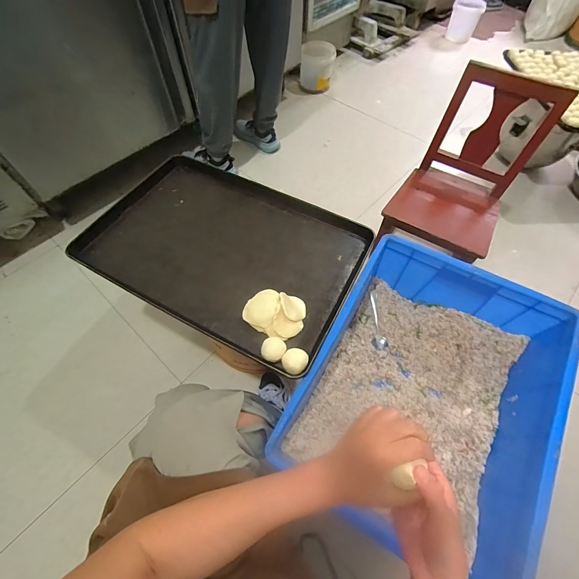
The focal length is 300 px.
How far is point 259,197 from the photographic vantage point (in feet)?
2.399

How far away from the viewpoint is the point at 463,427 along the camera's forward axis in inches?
25.04

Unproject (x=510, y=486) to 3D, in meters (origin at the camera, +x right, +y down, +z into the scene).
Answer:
(0.373, 0.334, 0.509)

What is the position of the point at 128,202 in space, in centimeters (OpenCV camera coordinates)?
(-40.7, -22.0, 75.4)

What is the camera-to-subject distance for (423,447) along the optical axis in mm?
310

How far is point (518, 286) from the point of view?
0.582m

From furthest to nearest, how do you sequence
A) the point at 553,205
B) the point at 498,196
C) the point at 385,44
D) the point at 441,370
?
the point at 385,44 > the point at 553,205 > the point at 498,196 > the point at 441,370

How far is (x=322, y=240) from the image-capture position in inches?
27.69

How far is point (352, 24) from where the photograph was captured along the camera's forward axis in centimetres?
170.2

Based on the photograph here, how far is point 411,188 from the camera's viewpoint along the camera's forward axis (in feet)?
3.267

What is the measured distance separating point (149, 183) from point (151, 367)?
0.588 m

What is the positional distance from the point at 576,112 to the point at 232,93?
120.1cm

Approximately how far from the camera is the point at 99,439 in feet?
2.841

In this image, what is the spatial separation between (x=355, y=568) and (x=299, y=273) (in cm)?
55.3

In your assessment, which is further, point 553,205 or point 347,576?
point 553,205

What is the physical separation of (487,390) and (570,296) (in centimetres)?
71.7

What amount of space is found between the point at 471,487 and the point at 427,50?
243.9cm

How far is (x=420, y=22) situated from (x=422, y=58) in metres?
0.204

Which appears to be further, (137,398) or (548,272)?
(548,272)

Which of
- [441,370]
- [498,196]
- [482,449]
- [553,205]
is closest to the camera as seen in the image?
[482,449]

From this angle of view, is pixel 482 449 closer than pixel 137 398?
Yes

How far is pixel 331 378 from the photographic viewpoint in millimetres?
705

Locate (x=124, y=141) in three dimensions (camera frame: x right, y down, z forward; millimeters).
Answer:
(-641, -573, 1154)
